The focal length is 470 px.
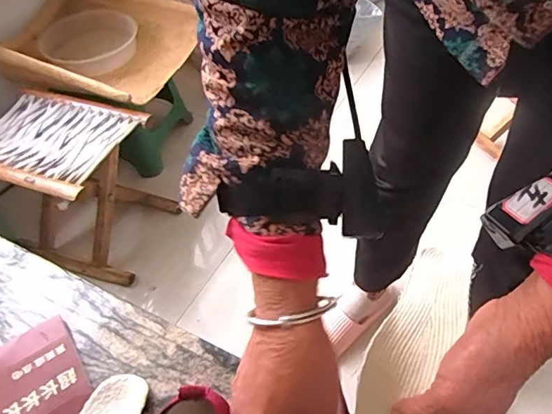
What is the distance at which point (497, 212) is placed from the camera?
1.017ft

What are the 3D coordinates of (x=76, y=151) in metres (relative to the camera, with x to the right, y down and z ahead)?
(-0.393, -0.111, 0.968)

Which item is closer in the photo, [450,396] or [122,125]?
[450,396]

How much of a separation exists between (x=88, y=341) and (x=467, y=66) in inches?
18.79

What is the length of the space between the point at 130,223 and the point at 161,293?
0.737 ft

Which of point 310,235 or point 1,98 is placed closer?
point 310,235

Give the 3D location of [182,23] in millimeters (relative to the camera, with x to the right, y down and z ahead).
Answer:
(-254, -506, 1308)

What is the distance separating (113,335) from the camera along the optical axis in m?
0.502

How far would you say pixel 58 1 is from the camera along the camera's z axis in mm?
1281

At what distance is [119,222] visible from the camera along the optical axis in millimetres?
1211

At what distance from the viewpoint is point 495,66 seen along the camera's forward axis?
44.8 centimetres

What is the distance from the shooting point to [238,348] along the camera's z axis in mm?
1032

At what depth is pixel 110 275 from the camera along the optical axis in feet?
3.651

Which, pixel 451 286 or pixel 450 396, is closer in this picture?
pixel 450 396

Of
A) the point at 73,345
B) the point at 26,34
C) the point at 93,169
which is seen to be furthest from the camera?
the point at 26,34

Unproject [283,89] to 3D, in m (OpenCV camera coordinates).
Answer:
(0.005, -0.073, 0.291)

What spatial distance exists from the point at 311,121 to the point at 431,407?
19.9 cm

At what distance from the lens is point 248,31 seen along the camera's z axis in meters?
0.277

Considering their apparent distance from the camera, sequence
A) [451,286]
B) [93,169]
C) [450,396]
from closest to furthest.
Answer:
[450,396] < [451,286] < [93,169]

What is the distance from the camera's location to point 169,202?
1.277m

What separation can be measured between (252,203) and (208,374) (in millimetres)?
223

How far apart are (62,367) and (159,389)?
10.0 cm

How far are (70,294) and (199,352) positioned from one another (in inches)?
6.60
